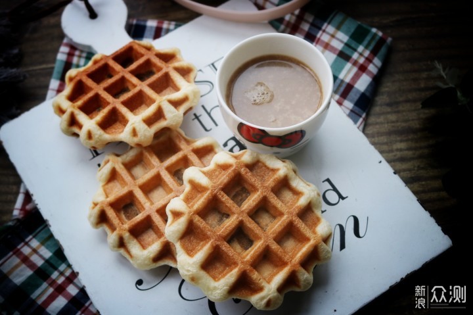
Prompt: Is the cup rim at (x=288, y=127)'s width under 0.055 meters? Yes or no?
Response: no

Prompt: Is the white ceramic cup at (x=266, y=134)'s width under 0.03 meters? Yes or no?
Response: no

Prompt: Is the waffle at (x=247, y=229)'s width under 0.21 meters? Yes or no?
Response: yes

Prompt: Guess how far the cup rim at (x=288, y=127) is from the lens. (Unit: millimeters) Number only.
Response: 390

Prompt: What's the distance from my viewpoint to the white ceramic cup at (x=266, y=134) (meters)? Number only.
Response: 0.396

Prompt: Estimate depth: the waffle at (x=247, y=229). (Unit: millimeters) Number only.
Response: 399

